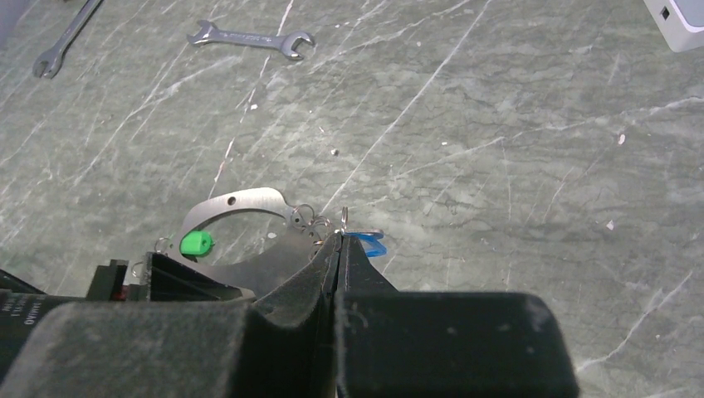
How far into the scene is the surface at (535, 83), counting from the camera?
The surface at (535, 83) appears at a camera distance of 11.7 in.

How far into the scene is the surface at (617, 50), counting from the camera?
The surface at (617, 50) appears at a camera distance of 11.2 in.

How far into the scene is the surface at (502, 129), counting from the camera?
The surface at (502, 129) appears at a camera distance of 11.5 in.

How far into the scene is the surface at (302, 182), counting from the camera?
The surface at (302, 182) appears at a camera distance of 13.1 in.

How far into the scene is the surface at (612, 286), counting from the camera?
The surface at (612, 286) appears at a camera distance of 9.4 in.

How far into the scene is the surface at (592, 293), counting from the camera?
The surface at (592, 293) appears at a camera distance of 9.5 in.

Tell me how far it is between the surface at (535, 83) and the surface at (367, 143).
In the real scene, the surface at (535, 83) and the surface at (367, 143) are separated by 5.8 in, point to point.

